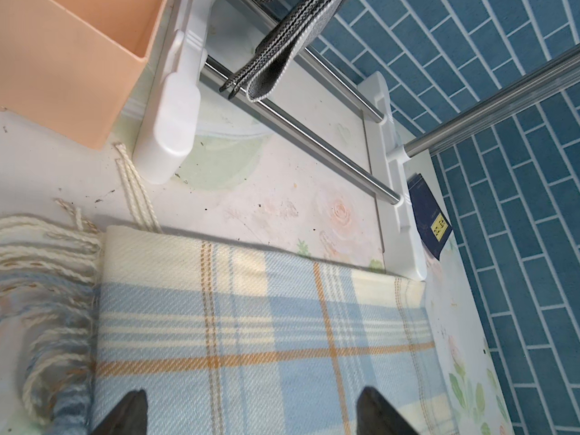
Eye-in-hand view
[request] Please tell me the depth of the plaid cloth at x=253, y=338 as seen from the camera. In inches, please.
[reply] 9.3
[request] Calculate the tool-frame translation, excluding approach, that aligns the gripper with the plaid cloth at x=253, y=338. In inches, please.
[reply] 0.1 right / 3.8 down
